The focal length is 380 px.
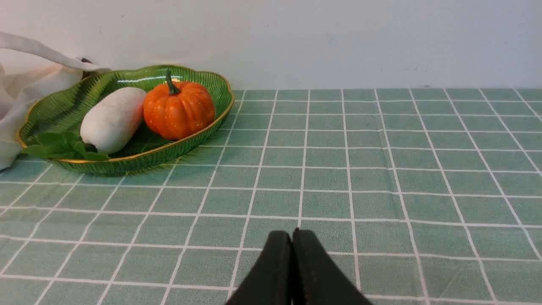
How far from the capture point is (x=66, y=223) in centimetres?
37.7

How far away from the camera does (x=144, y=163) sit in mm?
427

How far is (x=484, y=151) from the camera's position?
0.443 m

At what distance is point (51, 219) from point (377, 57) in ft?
1.512

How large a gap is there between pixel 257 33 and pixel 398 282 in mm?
397

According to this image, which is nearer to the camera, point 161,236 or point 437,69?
point 161,236

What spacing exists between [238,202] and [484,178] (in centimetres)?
25.7

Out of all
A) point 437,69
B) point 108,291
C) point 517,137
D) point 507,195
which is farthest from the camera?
point 437,69

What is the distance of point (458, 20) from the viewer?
0.517 m

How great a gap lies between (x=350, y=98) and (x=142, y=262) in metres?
0.372

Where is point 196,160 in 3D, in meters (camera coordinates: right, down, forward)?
(-0.098, 0.002, 0.456)

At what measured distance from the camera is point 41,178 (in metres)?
0.441

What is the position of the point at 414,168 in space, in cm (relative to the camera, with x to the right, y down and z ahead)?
(14.9, 1.0, 42.3)

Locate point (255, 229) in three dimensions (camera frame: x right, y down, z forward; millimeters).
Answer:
(-22, 66, 359)

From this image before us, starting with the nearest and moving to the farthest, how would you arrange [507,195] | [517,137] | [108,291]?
1. [108,291]
2. [507,195]
3. [517,137]

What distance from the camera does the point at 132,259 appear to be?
1.097ft

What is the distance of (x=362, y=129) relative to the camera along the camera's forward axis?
0.497 metres

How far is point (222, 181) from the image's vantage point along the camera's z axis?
42.2 cm

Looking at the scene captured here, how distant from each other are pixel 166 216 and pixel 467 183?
30.8 cm

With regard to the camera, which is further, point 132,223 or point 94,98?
point 94,98

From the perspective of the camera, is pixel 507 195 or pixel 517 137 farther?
pixel 517 137

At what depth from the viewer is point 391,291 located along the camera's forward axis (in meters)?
0.297

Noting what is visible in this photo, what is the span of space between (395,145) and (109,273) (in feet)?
1.096
